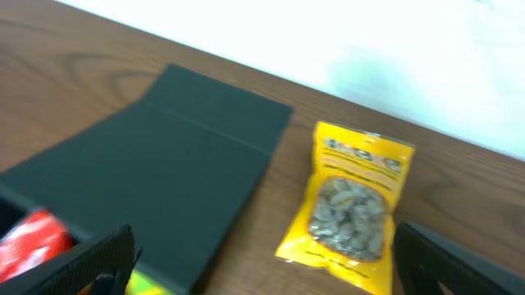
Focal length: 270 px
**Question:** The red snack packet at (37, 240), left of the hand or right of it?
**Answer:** left

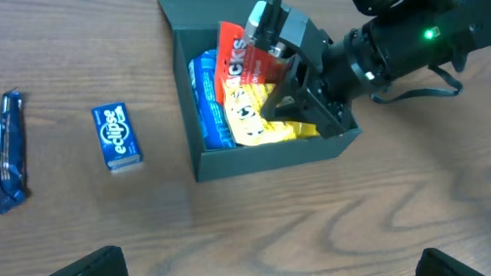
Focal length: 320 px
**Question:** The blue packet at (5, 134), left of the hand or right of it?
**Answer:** left

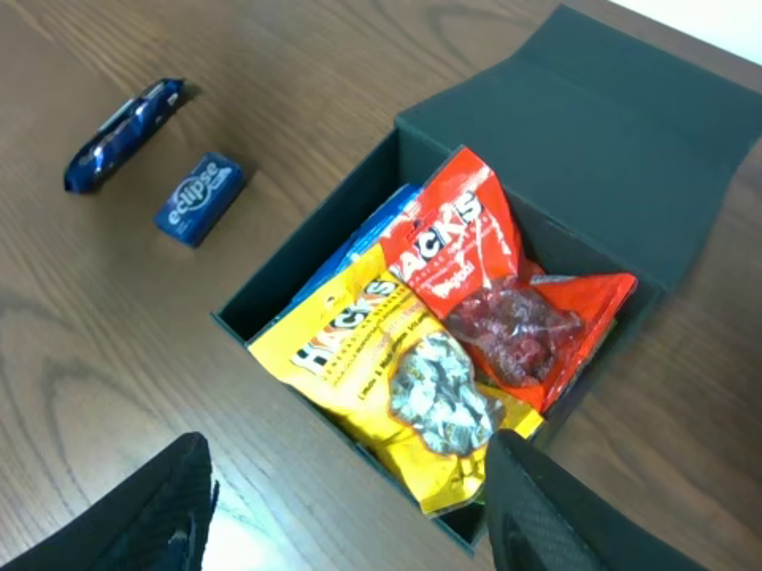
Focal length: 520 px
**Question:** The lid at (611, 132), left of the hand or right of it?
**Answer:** right

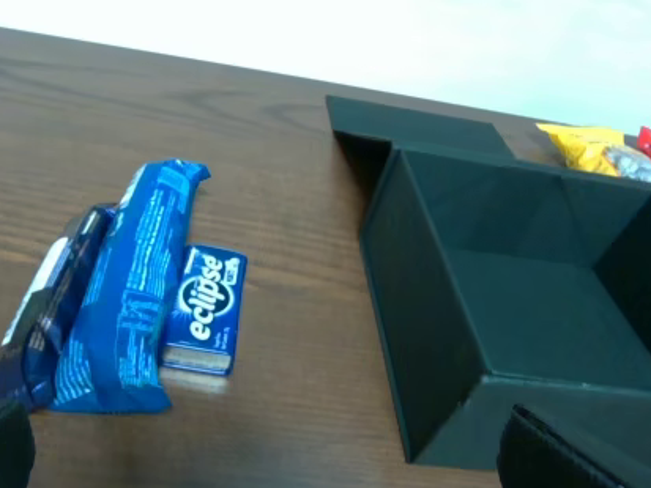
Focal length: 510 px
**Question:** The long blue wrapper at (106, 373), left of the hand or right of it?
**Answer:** left

